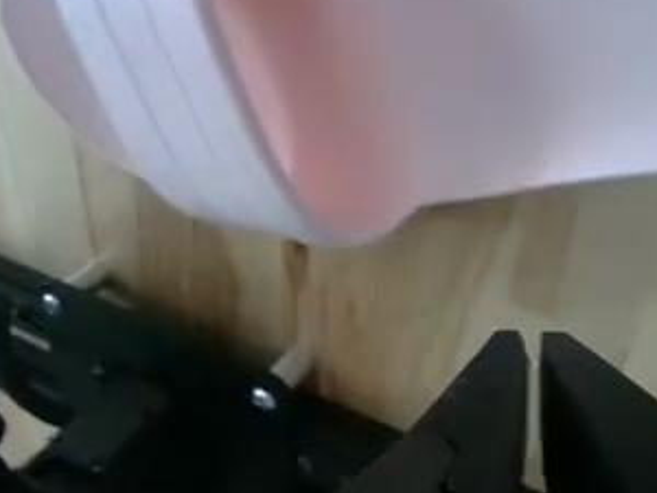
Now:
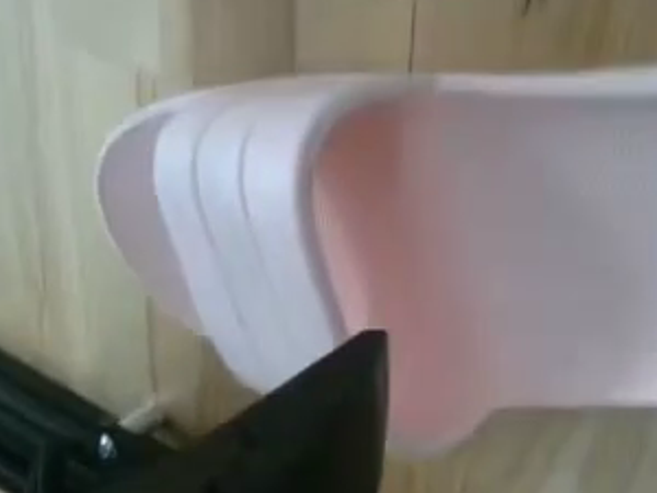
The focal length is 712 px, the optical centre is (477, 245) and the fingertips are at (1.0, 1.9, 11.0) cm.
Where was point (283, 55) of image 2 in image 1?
out of view
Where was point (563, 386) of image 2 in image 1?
[480, 176]
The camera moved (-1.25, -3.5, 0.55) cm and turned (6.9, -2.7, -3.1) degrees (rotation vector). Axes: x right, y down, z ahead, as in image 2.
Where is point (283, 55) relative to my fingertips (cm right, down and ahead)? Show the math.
In image 1: out of view, so can't triangulate
Depth by eye ≈ 22.5 cm
Right of the camera = (x − centre x) × depth ÷ focal length = (283 − 477) × 22.5 ÷ 712 = -6.1 cm
Down from the camera = (y − centre y) × depth ÷ focal length = (55 − 245) × 22.5 ÷ 712 = -6.0 cm
From the fingertips = (right, down, depth) − fingertips = (-6.1, -6.0, 22.5) − (1.0, 1.9, 11.0) = (-7.1, -7.9, 11.5) cm
Would the fingertips close on that exact spot? no
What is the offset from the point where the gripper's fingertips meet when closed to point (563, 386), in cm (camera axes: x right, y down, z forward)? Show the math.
In image 1: (480, 176)
Lens distortion: small
Without the rotation = (480, 176) rotated by (-6.9, 2.7, 3.1) degrees = (515, 263)
Disparity in y = 263 − 386 = -123 px
Pixels from centre = 263 − 245 = 18 px
Depth = (focal length × move down − pixels from centre × move ahead) ÷ disparity = (712 × (-3.5) − 18 × 0.55) ÷ (-123) = (-2492 − 9.9) ÷ (-123) = -2501.9 ÷ (-123) = 20.3 cm
Right of the camera = (x − centre x) × depth ÷ focal length = (563 − 477) × 20.3 ÷ 712 = 2.5 cm
Down from the camera = (y − centre y) × depth ÷ focal length = (386 − 245) × 20.3 ÷ 712 = 4.0 cm
From the fingertips = (right, down, depth) − fingertips = (2.5, 4.0, 20.3) − (1.0, 1.9, 11.0) = (1.5, 2.1, 9.3) cm
Would the fingertips close on that exact spot? no
